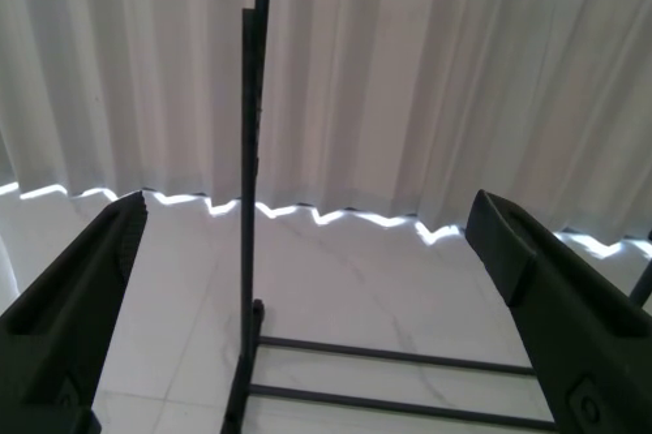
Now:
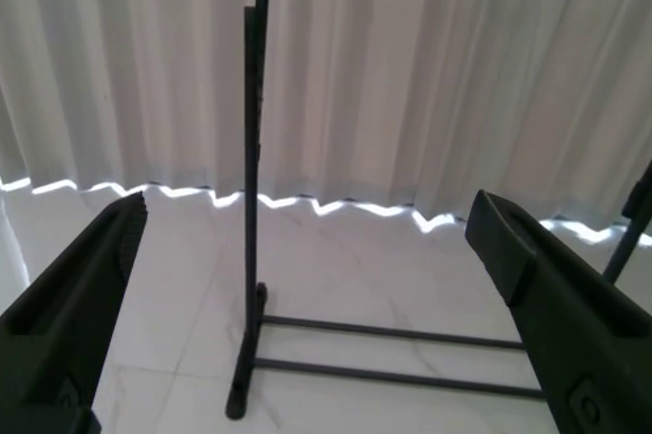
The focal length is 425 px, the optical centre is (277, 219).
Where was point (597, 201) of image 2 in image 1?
[609, 213]
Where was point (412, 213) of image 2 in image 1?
[415, 223]
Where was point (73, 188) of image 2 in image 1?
[63, 193]
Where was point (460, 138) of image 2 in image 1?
[468, 148]
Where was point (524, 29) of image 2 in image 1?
[538, 34]
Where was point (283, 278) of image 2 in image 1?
[281, 295]
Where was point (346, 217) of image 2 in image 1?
[347, 227]
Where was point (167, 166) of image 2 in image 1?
[162, 171]
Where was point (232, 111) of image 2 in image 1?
[230, 116]
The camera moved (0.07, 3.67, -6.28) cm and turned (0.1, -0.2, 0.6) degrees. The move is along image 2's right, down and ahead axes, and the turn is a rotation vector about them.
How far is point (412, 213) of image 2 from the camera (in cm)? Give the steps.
In image 1: (415, 223)
Lens distortion: small
Corrected for the turn = (415, 223) rotated by (-0.1, 0.2, -0.6) degrees = (417, 222)
Parallax in y = 222 - 213 = 9 px, too small to triangulate
Estimated depth: about 153.6 cm
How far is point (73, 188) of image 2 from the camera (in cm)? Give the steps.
In image 1: (63, 193)
Lens distortion: small
Corrected for the turn = (63, 193) rotated by (-0.1, 0.2, -0.6) degrees = (65, 196)
Parallax in x = 65 - 73 = -8 px, too small to triangulate
Estimated depth: about 154.2 cm
